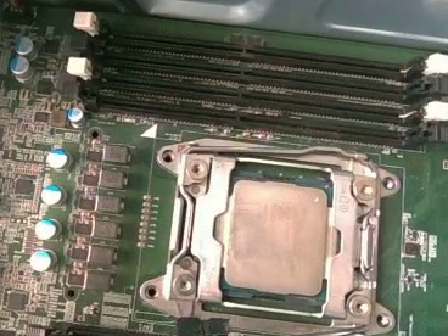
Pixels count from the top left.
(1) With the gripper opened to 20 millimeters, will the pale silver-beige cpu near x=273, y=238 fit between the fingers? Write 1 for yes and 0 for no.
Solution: 0
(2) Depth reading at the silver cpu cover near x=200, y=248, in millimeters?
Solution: 191 millimeters
